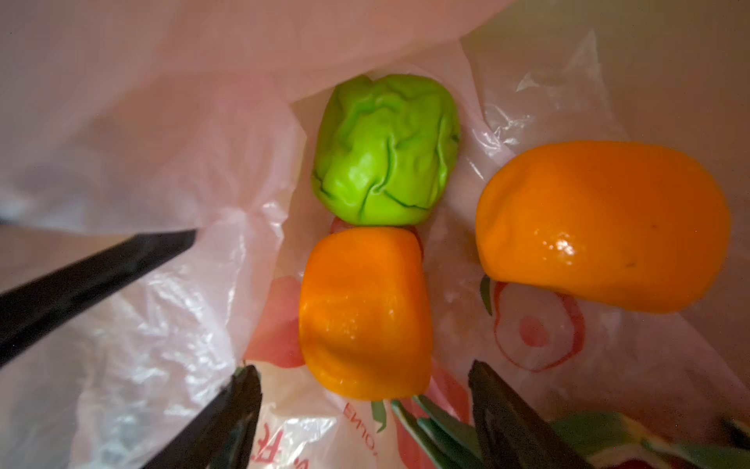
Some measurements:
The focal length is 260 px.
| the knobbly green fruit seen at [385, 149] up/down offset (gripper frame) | up: 6.6 centimetres |
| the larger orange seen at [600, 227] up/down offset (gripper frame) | up: 5.2 centimetres |
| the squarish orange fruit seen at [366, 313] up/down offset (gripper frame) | up: 1.4 centimetres |
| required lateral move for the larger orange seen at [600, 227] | right |
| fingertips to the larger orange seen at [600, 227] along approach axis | 0.9 centimetres |
